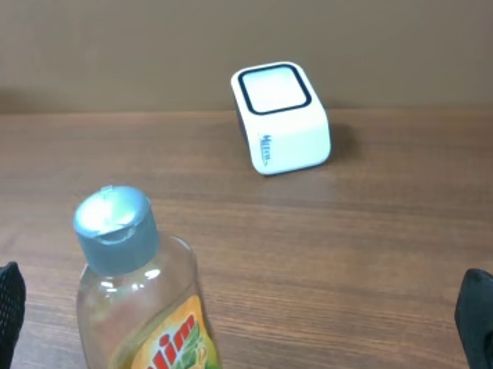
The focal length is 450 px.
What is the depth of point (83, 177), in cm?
55.2
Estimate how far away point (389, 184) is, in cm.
45.2
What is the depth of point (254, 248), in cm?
39.3
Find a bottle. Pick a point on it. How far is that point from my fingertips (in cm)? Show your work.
Where the fingertips would meet: pixel (239, 290), depth ≈ 9.5 cm
Bottle: pixel (144, 332), depth ≈ 18.6 cm
Ahead = object depth - fingertip depth = 18.6 - 9.5 = 9.1 cm
Right of the fingertips ≈ -4.0 cm
Down from the fingertips ≈ 5.1 cm
Straight-line distance = √(ahead² + right² + down²) = √(9.1² + (-4.0)² + 5.1²) = 11.2 cm
